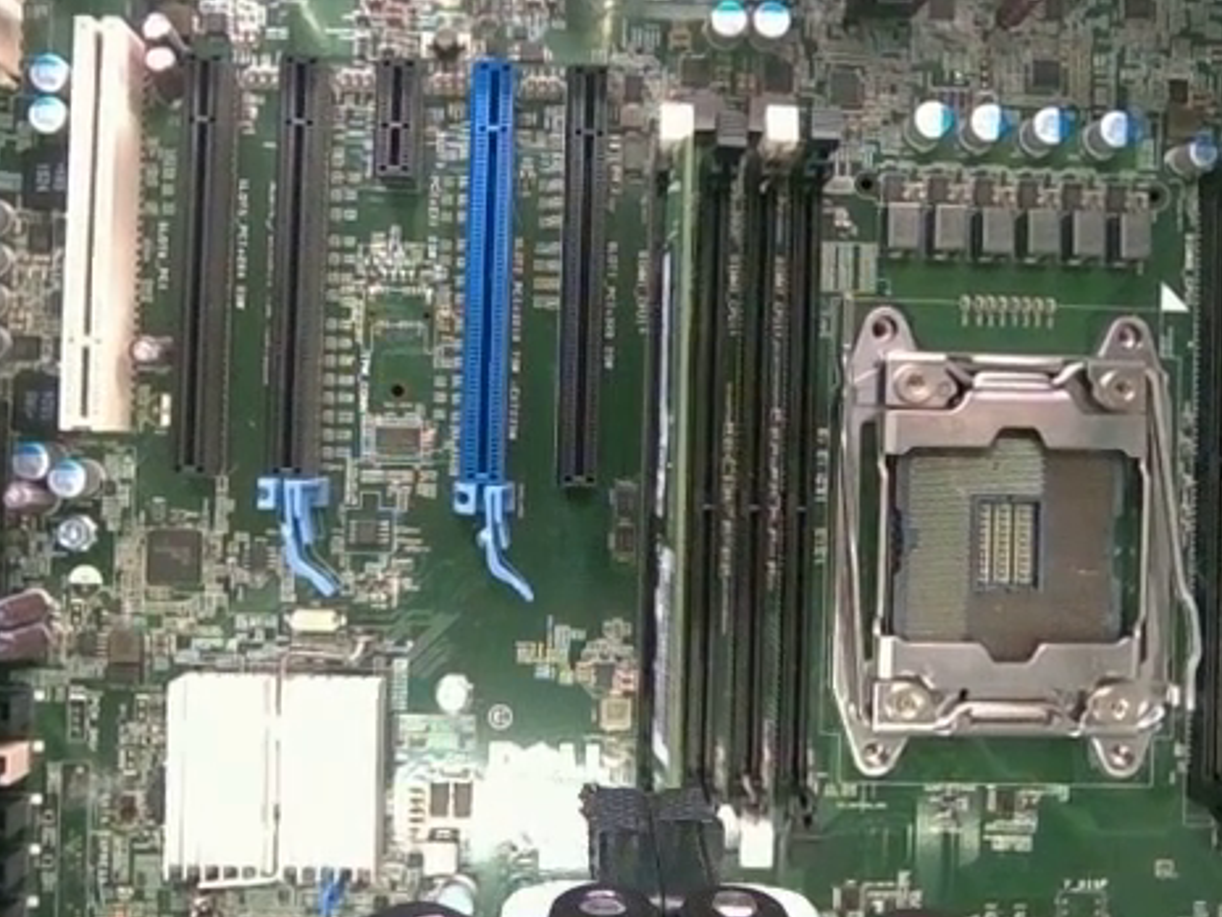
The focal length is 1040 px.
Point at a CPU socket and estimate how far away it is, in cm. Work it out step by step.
Pixel: (1007, 576)
Endpoints: (1014, 733), (1018, 354)
Apparent span = √((1018 - 1014)² + (733 - 354)²) = 379 px
Actual span ≈ 8.4 cm
Depth = focal length × actual span / apparent span = 1040 × 8.4 / 379 = 23.1 cm
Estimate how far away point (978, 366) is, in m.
0.229
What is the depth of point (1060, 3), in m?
0.235
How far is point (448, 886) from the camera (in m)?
0.226
